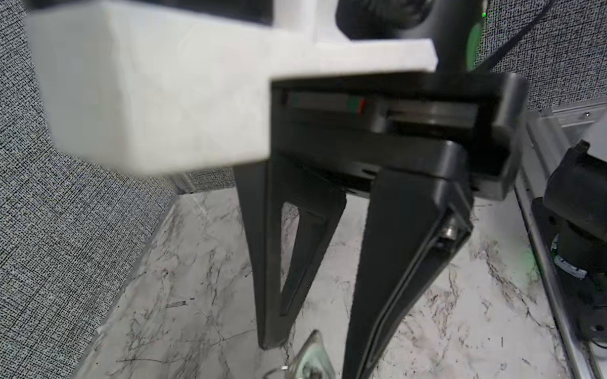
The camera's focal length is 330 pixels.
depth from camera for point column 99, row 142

2.0 in

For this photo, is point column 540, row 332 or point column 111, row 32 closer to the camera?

point column 111, row 32

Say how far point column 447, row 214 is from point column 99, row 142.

3.3 in

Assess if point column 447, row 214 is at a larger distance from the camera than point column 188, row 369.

no

